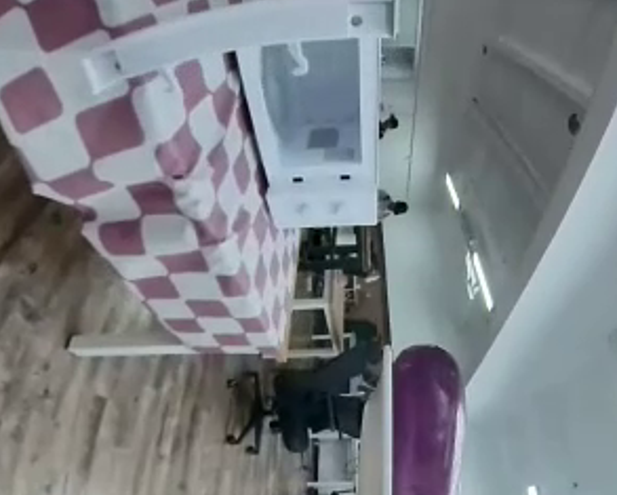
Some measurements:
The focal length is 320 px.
> farther from camera: the spot at pixel (544, 439) than the spot at pixel (508, 472)?
No
> The spot at pixel (348, 251) is how far from the camera in centimeters? Leave out the unit.
224
> Roughly how much farther back than the spot at pixel (337, 218) is the spot at pixel (426, 205) in centimeters? Leave out the unit.
549
> What's the range from the camera to the spot at pixel (563, 298) in centimeters? Leave out the unit.
204
